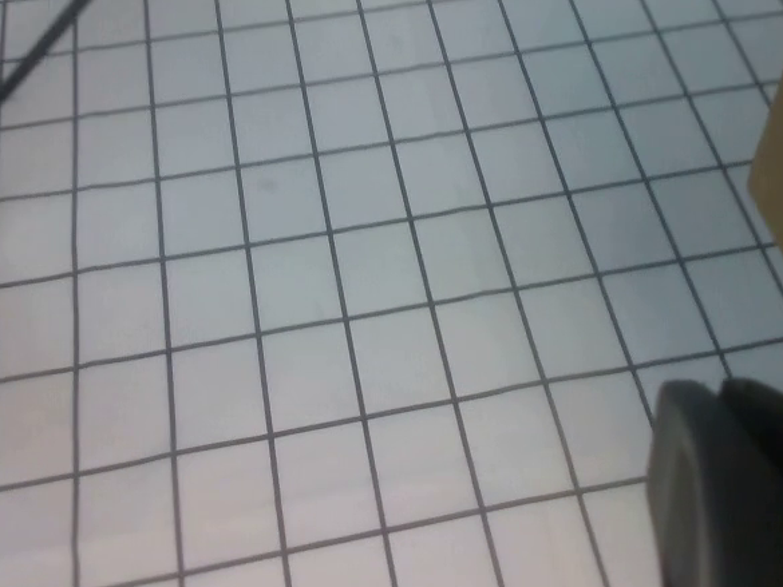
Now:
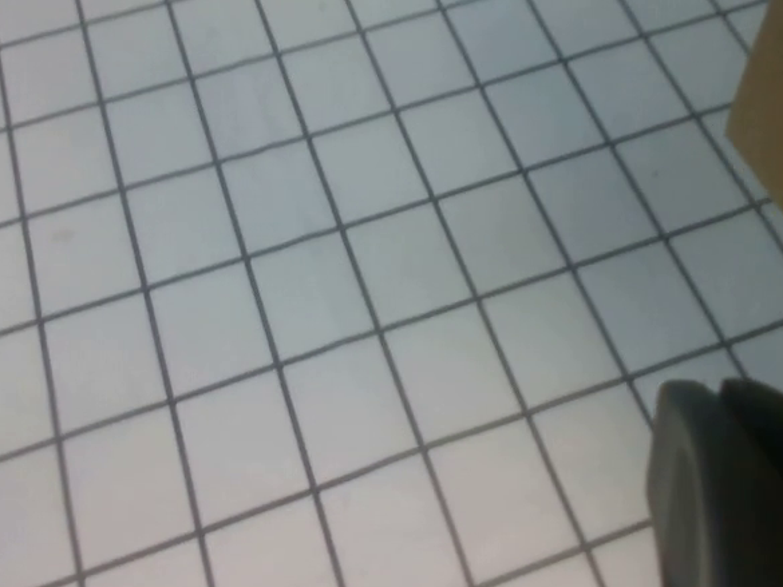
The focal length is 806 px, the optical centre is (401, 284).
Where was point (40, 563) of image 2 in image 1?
[246, 427]
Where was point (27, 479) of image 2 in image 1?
[239, 363]
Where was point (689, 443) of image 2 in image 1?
on the gripper
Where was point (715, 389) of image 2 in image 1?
on the gripper
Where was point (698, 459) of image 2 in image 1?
on the gripper
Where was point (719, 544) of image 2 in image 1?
on the gripper
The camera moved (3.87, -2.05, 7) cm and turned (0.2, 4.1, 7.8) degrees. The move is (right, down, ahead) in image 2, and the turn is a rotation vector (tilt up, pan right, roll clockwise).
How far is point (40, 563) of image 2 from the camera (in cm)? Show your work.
Same point in image 1: (246, 427)
Lens distortion: small
Corrected for the turn = (246, 427) rotated by (-0.2, -4.1, -7.8) degrees = (207, 456)
Parallax in x = 207 - 40 = 167 px
Pixels from centre = 207 - 401 = -194 px
Depth = (focal length * move right - pixels from centre * move ahead) / parallax = (806 * 3.87 - (-194) * 7) / 167 = (3119.22 - (-1358)) / 167 = 4477.22 / 167 = 26.8 cm
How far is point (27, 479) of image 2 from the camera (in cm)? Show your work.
Same point in image 1: (239, 363)
Lens distortion: small
Corrected for the turn = (239, 363) rotated by (-0.2, -4.1, -7.8) degrees = (191, 393)
Parallax in x = 191 - 27 = 164 px
Pixels from centre = 191 - 401 = -210 px
Depth = (focal length * move right - pixels from centre * move ahead) / parallax = (806 * 3.87 - (-210) * 7) / 164 = (3119.22 - (-1470)) / 164 = 4589.22 / 164 = 28.0 cm
